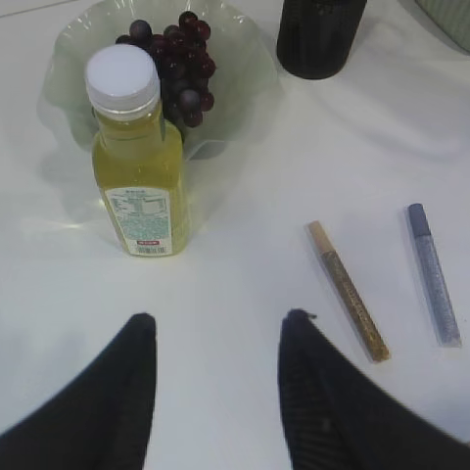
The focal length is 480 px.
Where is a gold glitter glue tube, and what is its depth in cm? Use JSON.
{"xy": [347, 289], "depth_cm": 41.0}
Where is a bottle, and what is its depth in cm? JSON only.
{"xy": [137, 146], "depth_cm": 29.9}
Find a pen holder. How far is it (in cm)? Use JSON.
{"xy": [318, 28], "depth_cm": 47.0}
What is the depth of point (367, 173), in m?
0.473
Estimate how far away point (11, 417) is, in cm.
37.3
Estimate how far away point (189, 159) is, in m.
0.480
